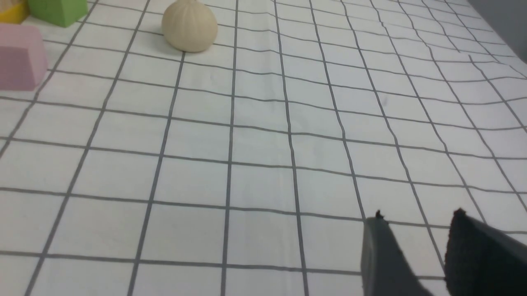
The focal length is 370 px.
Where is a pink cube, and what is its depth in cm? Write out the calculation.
Pixel: (22, 52)
Opposite edges: (23, 25), (23, 90)
Size in pixels = 90 - 25 = 65 px
Real size ≈ 4.7 cm
Depth = focal length · real size / size in pixels = 370 · 4.7 / 65 = 26.8 cm
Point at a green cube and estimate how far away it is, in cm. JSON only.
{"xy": [61, 12], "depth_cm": 33.8}
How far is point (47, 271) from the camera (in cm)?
19.6
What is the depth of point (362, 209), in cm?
26.6
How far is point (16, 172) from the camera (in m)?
0.23
